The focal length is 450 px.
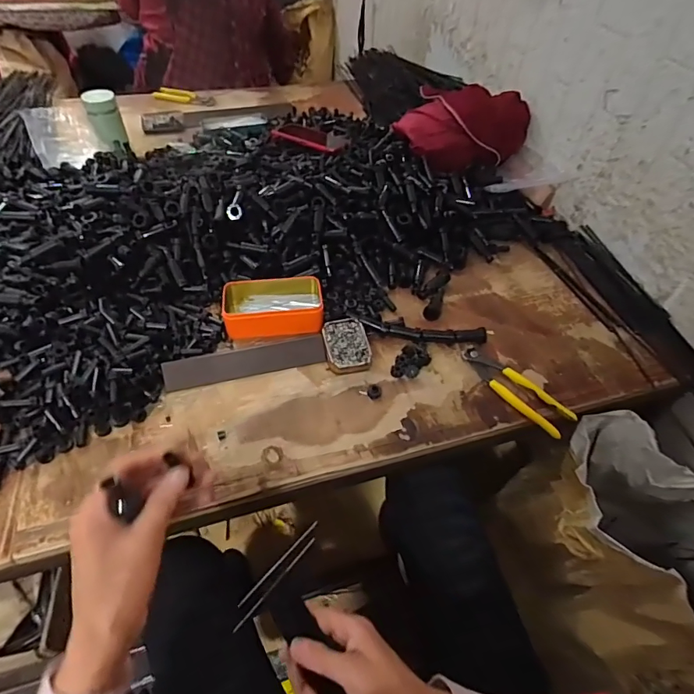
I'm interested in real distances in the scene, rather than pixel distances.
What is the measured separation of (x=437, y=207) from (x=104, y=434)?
62.7 cm

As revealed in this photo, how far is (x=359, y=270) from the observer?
0.73 meters

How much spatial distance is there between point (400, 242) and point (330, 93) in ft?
2.14

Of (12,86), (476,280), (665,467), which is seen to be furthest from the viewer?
(12,86)

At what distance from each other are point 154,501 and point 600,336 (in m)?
0.65

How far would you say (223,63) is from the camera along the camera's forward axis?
1.31 m

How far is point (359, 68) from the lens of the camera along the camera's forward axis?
127.6 cm

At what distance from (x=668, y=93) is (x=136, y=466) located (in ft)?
2.47

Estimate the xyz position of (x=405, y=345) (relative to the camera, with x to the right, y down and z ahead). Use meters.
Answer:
(0.084, -0.003, 0.654)

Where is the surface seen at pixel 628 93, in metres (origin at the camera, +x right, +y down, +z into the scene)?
(0.398, -0.358, 0.641)

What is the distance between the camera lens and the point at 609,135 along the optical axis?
69.8 cm

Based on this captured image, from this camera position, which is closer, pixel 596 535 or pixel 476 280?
pixel 596 535

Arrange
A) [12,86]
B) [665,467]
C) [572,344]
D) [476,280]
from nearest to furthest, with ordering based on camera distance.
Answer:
1. [665,467]
2. [572,344]
3. [476,280]
4. [12,86]

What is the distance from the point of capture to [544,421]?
573 mm

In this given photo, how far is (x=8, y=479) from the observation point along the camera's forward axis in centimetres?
51.2

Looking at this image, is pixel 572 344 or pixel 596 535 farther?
pixel 572 344

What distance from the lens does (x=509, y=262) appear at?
77.2 cm

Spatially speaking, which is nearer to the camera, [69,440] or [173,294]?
[69,440]

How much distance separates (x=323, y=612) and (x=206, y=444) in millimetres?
238

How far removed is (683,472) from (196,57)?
1482 millimetres

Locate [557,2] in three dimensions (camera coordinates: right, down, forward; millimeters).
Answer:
(342, -560, 737)

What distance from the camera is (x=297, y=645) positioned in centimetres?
39.2

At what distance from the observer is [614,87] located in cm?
66.4
